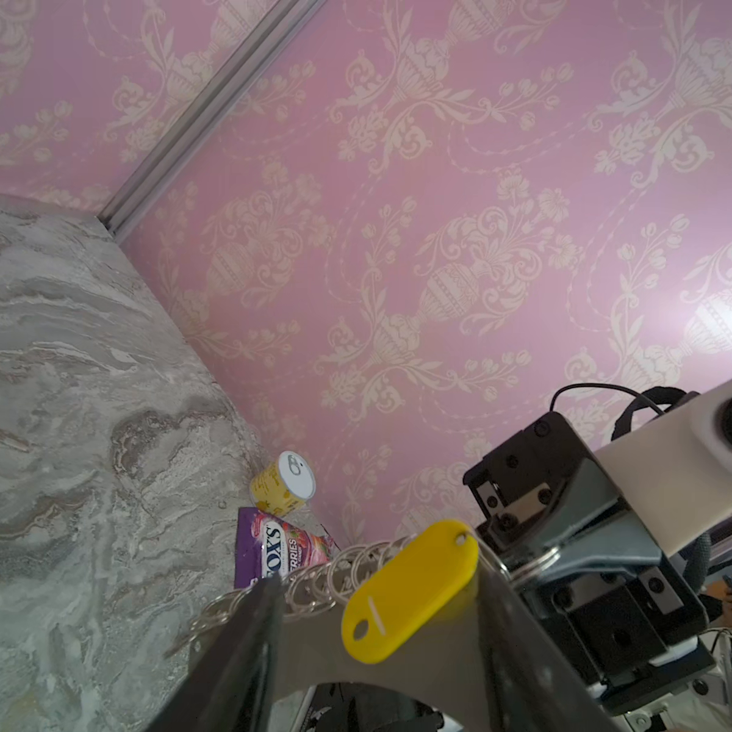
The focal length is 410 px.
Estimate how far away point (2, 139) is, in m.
0.525
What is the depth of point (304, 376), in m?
0.739
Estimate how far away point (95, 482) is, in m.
0.430
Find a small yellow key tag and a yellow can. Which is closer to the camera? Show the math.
Small yellow key tag: pixel (367, 629), depth ~ 10.9 cm
Yellow can: pixel (285, 484), depth ~ 57.9 cm
Depths: 10.9 < 57.9
Closer to the camera: small yellow key tag
